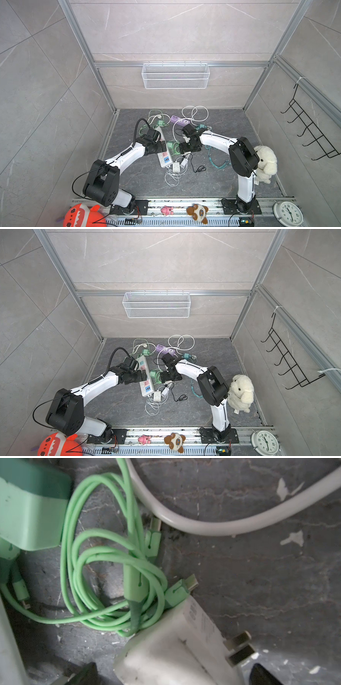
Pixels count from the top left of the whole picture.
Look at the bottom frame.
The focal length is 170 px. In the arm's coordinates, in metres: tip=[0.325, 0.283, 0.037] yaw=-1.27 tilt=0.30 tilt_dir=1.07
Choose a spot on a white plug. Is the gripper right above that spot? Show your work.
White plug: pixel (179, 663)
Going straight down, the gripper lands at: (173, 670)
Gap right in the picture ≈ 0.005 m
Gap up in the picture ≈ 0.011 m
Picture right, in the arm's axes = (cos(yaw), sin(yaw)) = (cos(-1.27), sin(-1.27)) = (0.296, -0.955)
Picture up, in the arm's axes = (-sin(yaw), cos(yaw)) = (0.955, 0.296)
Move = gap right × picture right + gap up × picture up = 0.005 × (0.296, -0.955) + 0.011 × (0.955, 0.296) = (0.012, -0.002) m
New position = tip + move = (0.325, 0.283) + (0.012, -0.002) = (0.337, 0.281) m
Distance to move = √(0.012² + (-0.002)²) = 0.012 m
Lined up (within 0.02 m)? 0.012 < 0.02, so yes
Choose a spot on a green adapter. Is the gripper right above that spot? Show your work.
Green adapter: pixel (16, 504)
Going straight down, the gripper lands at: (173, 670)
Gap right in the picture ≈ -0.081 m
Gap up in the picture ≈ 0.084 m
Picture right, in the arm's axes = (cos(yaw), sin(yaw)) = (cos(-1.27), sin(-1.27)) = (0.296, -0.955)
Picture up, in the arm's axes = (-sin(yaw), cos(yaw)) = (0.955, 0.296)
Move = gap right × picture right + gap up × picture up = -0.081 × (0.296, -0.955) + 0.084 × (0.955, 0.296) = (0.056, 0.102) m
New position = tip + move = (0.325, 0.283) + (0.056, 0.102) = (0.381, 0.385) m
Distance to move = √(0.056² + 0.102²) = 0.116 m
Lined up (within 0.02 m)? 0.116 ≥ 0.02, so no
